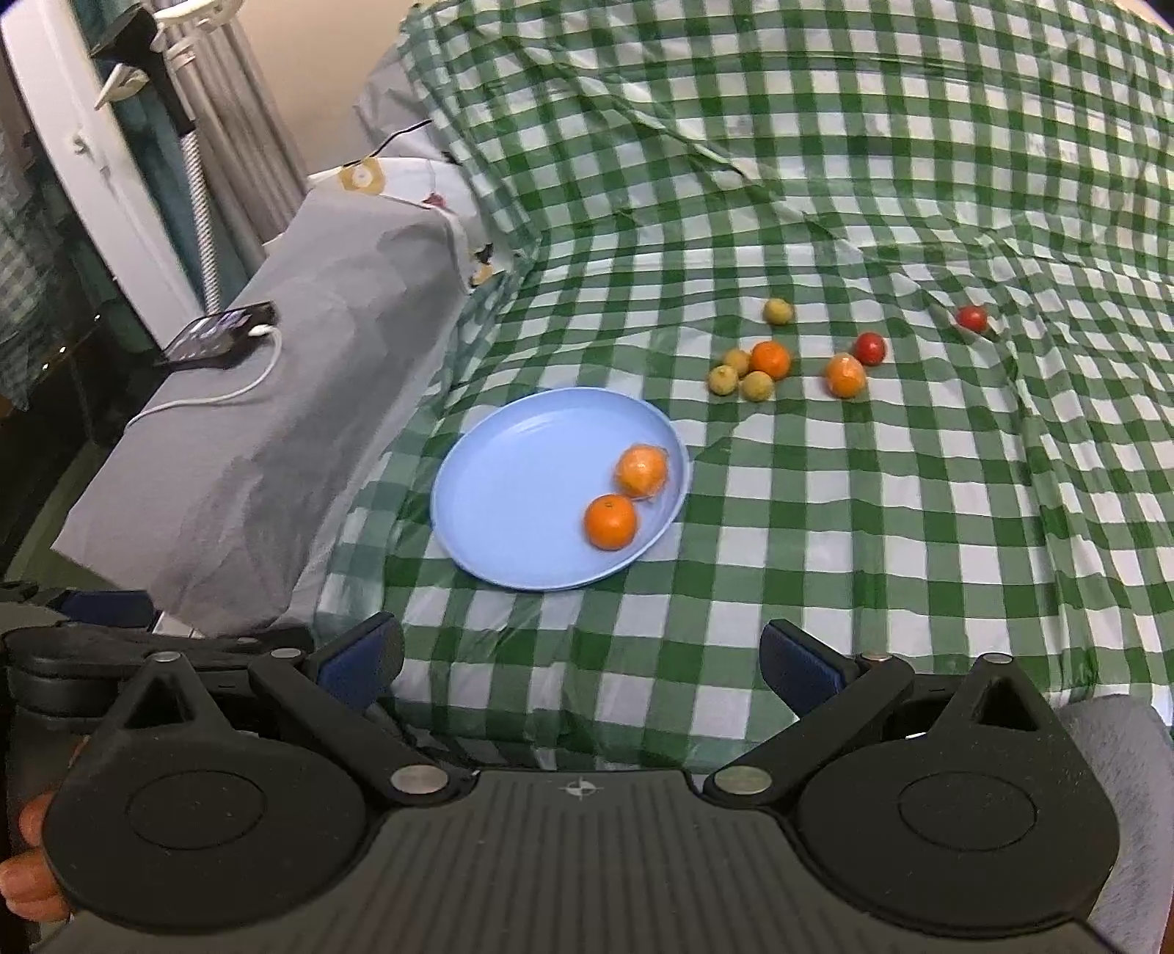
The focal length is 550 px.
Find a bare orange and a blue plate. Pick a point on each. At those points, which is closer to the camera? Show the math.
Bare orange: at (642, 472), depth ≈ 39.4 cm
Blue plate: at (544, 455), depth ≈ 45.5 cm
Compare the depths: 39.4 < 45.5
Closer to the camera: bare orange
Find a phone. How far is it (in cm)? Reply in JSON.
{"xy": [218, 339], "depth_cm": 40.1}
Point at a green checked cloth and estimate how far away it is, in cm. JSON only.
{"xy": [882, 166], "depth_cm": 53.6}
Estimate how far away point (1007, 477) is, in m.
0.34
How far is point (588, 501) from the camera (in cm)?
41.7
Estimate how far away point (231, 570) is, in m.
0.35
